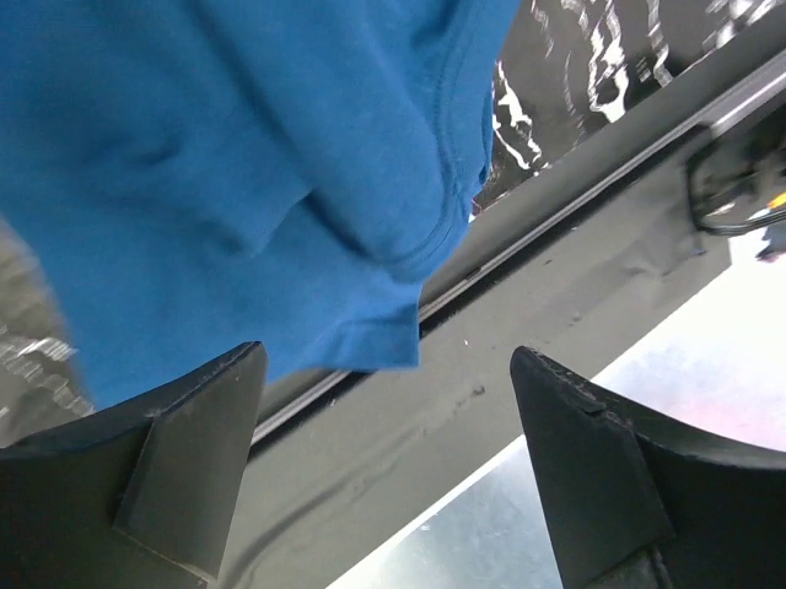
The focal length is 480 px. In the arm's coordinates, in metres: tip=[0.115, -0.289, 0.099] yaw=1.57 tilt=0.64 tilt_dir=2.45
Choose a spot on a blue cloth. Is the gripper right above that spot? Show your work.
Blue cloth: pixel (230, 172)
Where the gripper would land: (324, 290)
Offset right in the picture: about -0.037 m
Offset up in the picture: about 0.055 m
Picture right, in the arm's axes = (cos(yaw), sin(yaw)) = (cos(1.57), sin(1.57)) = (0.001, 1.000)
Picture up, in the arm's axes = (-sin(yaw), cos(yaw)) = (-1.000, 0.001)
Move = offset right * picture right + offset up * picture up = -0.037 * (0.001, 1.000) + 0.055 * (-1.000, 0.001) = (-0.055, -0.037) m
Goal = tip + move = (0.115, -0.289) + (-0.055, -0.037) = (0.060, -0.326) m
Distance to move = sqrt((-0.055)^2 + (-0.037)^2) = 0.066 m
Lined up (within 0.02 m)? 0.066 >= 0.02, so no
